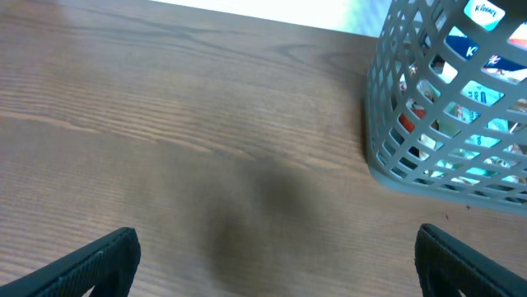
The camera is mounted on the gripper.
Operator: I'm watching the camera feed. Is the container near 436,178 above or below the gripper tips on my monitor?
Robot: above
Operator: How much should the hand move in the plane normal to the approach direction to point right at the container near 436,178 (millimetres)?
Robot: 187 millimetres to the right and 85 millimetres down
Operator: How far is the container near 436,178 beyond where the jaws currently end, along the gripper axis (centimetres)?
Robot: 17.7 centimetres
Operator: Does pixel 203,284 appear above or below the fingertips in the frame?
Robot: below
